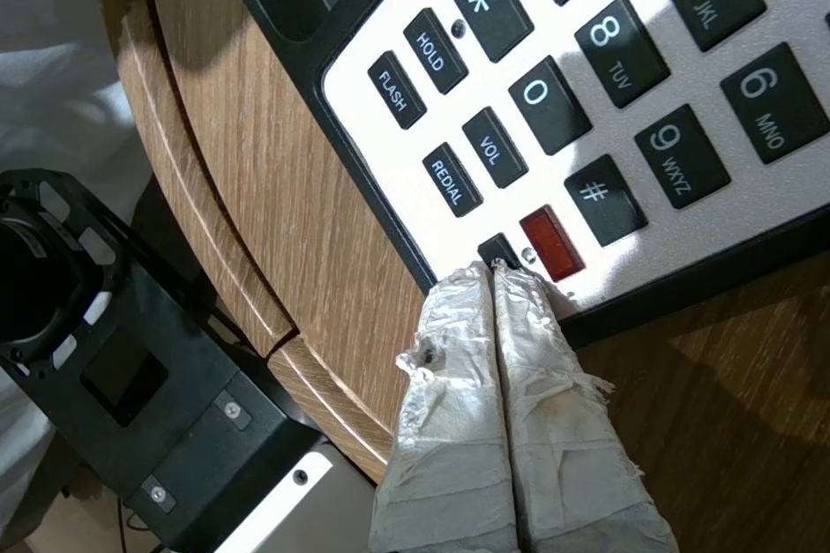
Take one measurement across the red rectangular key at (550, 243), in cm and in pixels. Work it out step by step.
Real size: about 1.5 cm
Endpoints: (533, 213), (569, 274)
Size in pixels = sqrt((569 - 533)^2 + (274 - 213)^2) = 71 px
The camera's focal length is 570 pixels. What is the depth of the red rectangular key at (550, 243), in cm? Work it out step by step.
Distance from the camera = focal length * real size / size in pixels = 570 * 1.5 / 71 = 12.0 cm
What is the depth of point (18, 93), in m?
0.412
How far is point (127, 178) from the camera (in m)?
0.548
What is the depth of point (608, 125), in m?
0.100
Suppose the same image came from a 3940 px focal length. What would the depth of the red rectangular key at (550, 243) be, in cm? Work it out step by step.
Distance from the camera = focal length * real size / size in pixels = 3940 * 1.5 / 71 = 83.2 cm
